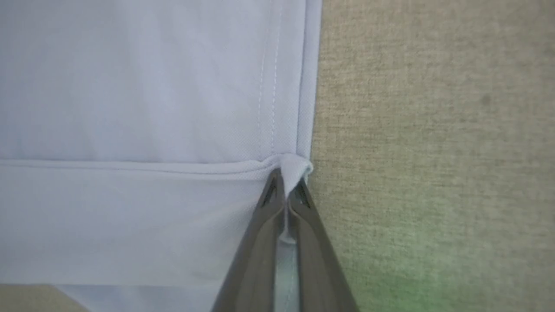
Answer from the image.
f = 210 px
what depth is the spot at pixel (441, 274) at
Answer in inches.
3.0
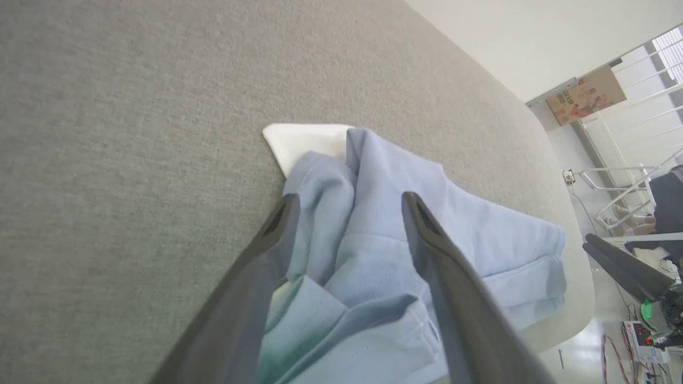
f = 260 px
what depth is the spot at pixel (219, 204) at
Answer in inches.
5.6
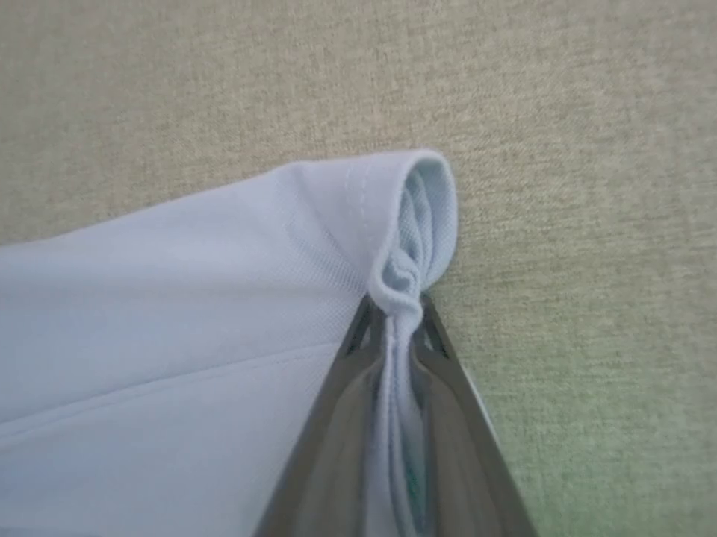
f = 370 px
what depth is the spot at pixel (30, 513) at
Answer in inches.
4.6
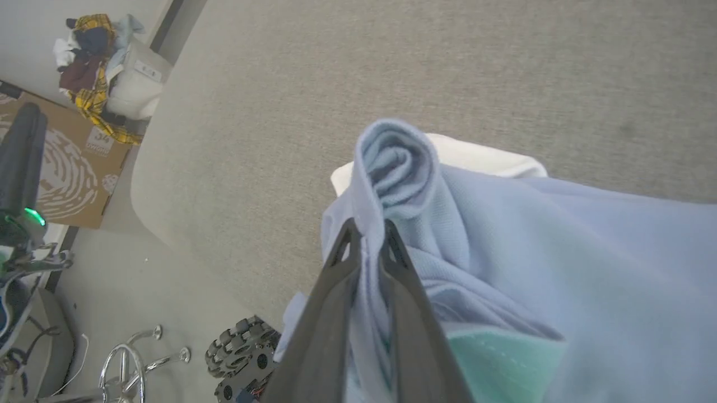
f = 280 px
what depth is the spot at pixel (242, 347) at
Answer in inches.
19.1
